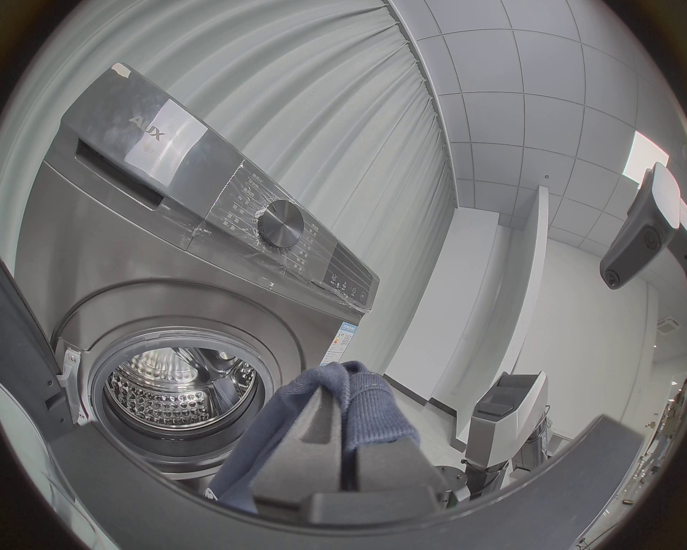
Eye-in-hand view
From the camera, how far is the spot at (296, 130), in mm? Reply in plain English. The camera sees the spot at (296, 130) at a depth of 660 millimeters.
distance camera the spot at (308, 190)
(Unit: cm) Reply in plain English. The spot at (308, 190) sits 80.6 centimeters from the camera.
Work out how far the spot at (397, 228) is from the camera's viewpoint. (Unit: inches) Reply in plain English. The spot at (397, 228) lies at roughly 57.7 inches from the camera.
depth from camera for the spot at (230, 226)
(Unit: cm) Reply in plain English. The estimated depth of the spot at (230, 226) from the camera is 17.8 centimeters.
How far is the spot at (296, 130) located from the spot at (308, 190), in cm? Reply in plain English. Going straight from the spot at (296, 130) to the spot at (308, 190) covers 27.5 centimeters.
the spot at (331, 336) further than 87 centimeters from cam no
